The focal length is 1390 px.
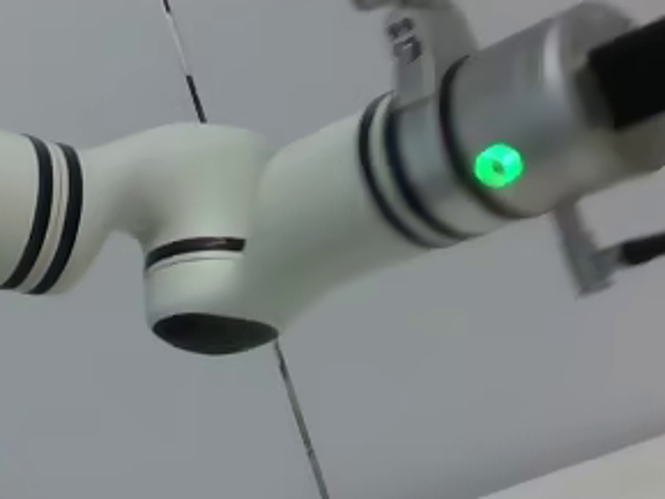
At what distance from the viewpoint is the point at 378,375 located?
34.93 inches

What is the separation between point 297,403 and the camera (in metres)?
0.881

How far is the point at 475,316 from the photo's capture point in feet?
2.927

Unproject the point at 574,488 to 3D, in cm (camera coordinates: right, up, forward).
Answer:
(14.2, -14.2, 84.5)

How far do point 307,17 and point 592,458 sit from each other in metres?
0.331

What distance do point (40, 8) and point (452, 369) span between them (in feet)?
1.117

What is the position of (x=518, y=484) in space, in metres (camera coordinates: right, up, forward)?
(0.115, -0.146, 0.882)

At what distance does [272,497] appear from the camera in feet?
2.880

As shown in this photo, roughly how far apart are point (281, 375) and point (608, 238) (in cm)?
22.2

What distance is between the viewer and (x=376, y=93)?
0.871 metres

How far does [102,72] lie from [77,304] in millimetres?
144

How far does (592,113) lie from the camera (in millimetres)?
462

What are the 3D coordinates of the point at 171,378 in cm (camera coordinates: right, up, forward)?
(-10.0, -8.1, 86.4)

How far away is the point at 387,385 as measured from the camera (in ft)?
2.915

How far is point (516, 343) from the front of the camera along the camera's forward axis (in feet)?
2.941

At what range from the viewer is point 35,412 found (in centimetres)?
84.4

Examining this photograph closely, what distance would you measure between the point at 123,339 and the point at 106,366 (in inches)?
0.78

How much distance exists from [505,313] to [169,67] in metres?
0.262
